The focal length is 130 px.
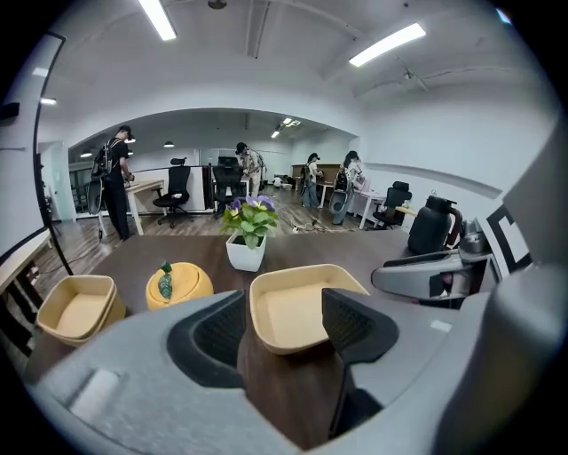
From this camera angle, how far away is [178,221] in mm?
2108

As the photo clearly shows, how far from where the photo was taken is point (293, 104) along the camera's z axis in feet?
6.976

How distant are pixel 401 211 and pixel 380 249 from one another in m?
1.748

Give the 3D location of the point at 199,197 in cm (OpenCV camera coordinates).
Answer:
(-167.5, -58.0, 238.7)

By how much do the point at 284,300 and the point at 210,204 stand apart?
9.613ft

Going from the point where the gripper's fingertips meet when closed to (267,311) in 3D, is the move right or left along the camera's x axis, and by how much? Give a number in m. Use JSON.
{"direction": "left", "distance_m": 0.032}

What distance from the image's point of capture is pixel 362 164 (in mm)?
2964

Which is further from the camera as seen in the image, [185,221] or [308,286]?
[185,221]

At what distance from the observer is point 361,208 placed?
3124 millimetres

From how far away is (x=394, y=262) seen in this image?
16.1 cm

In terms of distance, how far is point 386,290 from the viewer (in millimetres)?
120

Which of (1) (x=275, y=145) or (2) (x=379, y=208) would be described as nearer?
(2) (x=379, y=208)

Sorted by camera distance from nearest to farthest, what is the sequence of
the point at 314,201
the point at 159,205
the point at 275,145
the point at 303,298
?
1. the point at 303,298
2. the point at 159,205
3. the point at 314,201
4. the point at 275,145

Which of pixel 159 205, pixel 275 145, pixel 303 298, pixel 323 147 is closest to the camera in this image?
pixel 303 298

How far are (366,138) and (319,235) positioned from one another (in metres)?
3.659

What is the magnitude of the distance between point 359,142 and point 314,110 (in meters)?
1.347

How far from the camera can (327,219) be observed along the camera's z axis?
297.9 centimetres

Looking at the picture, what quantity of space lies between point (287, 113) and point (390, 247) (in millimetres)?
2938

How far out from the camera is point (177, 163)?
1.939 m

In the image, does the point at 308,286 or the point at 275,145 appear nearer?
the point at 308,286

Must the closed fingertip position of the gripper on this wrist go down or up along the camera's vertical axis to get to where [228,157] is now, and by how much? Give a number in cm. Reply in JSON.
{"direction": "up", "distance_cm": 116.2}

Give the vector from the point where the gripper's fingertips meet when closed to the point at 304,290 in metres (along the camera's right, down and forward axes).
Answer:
(0.030, 0.059, 0.113)

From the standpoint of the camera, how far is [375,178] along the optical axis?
2701 millimetres

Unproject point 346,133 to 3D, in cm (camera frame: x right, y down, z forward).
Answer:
(156.7, -230.8, 274.6)

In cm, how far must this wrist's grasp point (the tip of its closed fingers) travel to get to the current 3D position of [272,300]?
11.4

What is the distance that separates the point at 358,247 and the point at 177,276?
45.4 centimetres

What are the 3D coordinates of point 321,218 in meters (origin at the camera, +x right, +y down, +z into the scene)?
(0.897, -0.201, 3.052)
